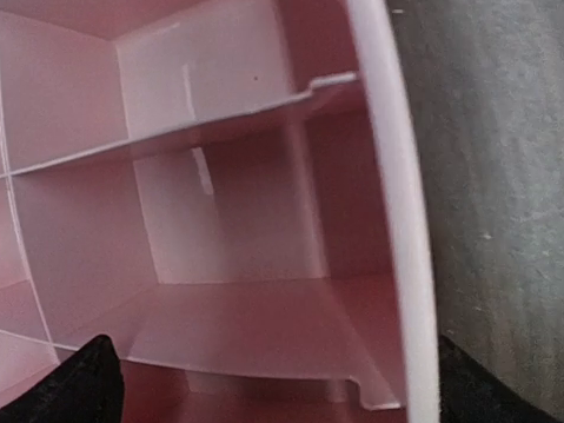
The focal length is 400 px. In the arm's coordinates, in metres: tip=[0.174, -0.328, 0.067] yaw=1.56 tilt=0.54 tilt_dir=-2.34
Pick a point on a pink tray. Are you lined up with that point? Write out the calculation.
Pink tray: at (52, 207)
Where the gripper would land: (282, 348)
Error right in the image ≈ -0.086 m
Error up in the image ≈ 0.033 m
Image right, in the arm's axes = (cos(yaw), sin(yaw)) = (cos(1.56), sin(1.56)) = (0.011, 1.000)
Image up, in the arm's axes = (-sin(yaw), cos(yaw)) = (-1.000, 0.011)
Move = error right * image right + error up * image up = -0.086 * (0.011, 1.000) + 0.033 * (-1.000, 0.011) = (-0.034, -0.086) m
New position = tip + move = (0.174, -0.328) + (-0.034, -0.086) = (0.140, -0.414) m
Length of the move = sqrt((-0.034)^2 + (-0.086)^2) = 0.092 m
Lined up (within 0.02 m)? 0.092 >= 0.02, so no
